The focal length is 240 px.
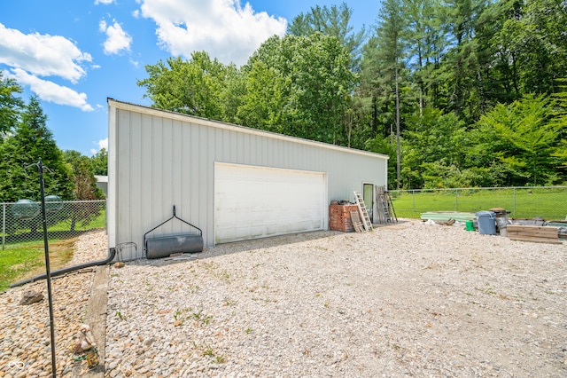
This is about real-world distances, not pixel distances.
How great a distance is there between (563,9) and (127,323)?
93.8 feet

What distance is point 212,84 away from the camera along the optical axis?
20.0 m

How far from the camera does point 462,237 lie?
8.16 metres

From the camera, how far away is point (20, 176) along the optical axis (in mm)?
8383

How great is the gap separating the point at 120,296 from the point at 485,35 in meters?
29.1

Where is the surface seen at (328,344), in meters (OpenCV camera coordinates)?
(0.43, 1.50, 2.35)

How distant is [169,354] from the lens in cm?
218

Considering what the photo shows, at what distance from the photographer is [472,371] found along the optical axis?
6.59 feet

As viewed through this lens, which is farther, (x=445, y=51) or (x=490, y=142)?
(x=445, y=51)

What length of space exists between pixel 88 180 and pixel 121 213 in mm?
7980

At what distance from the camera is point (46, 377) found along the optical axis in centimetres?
191

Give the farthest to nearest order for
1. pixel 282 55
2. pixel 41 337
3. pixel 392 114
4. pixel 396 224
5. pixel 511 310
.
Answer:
1. pixel 392 114
2. pixel 282 55
3. pixel 396 224
4. pixel 511 310
5. pixel 41 337

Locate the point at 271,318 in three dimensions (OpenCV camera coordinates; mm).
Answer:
(-139, 1510, 2832)

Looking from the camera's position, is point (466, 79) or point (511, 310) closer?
point (511, 310)

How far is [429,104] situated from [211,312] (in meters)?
27.0

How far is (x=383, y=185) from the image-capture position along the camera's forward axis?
1224 centimetres

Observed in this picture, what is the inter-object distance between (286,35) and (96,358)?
25.5 m

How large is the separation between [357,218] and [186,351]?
26.3ft

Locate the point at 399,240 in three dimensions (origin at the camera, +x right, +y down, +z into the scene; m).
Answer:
(3.64, 1.60, 7.67)

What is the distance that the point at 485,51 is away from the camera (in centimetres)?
1970

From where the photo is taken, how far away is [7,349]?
226 centimetres

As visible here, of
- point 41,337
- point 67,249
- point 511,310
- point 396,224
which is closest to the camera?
point 41,337
